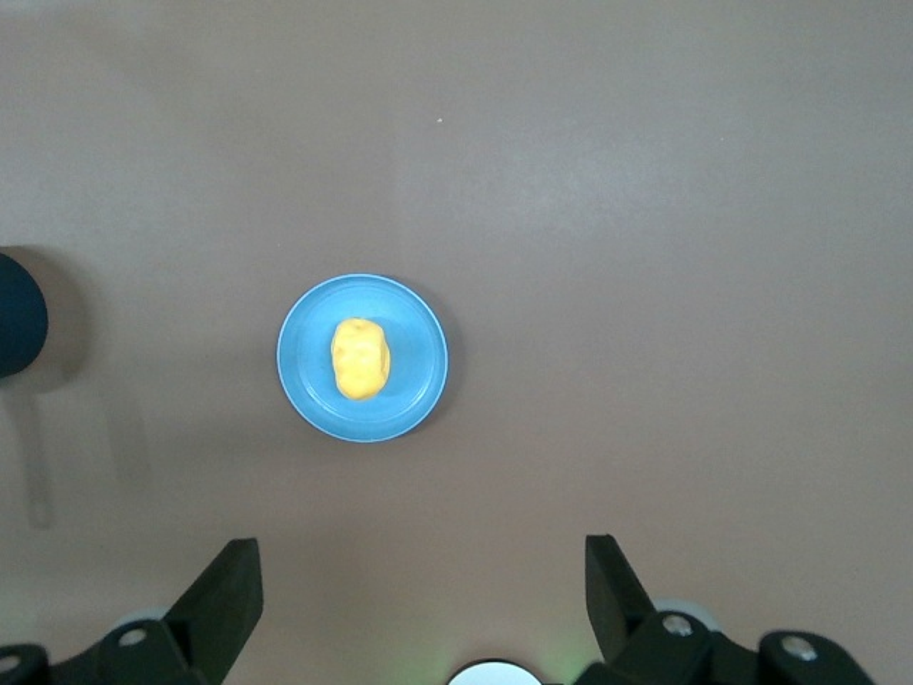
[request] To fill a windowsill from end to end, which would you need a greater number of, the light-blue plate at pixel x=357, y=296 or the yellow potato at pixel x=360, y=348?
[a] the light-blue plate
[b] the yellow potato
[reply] [b]
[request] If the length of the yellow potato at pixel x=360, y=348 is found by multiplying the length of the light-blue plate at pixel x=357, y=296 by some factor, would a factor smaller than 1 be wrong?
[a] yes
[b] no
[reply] [b]
